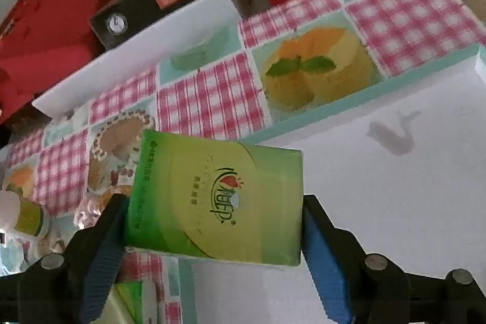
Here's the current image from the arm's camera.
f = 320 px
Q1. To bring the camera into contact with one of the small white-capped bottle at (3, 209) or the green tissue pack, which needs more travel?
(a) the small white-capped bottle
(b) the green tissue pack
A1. (a)

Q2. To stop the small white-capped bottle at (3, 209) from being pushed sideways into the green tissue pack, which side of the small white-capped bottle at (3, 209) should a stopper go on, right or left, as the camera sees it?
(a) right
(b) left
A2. (a)

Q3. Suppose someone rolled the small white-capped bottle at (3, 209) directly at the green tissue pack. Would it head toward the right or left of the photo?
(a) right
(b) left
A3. (a)

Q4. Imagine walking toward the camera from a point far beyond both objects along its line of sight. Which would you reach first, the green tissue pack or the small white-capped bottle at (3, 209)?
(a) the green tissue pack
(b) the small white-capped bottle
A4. (b)

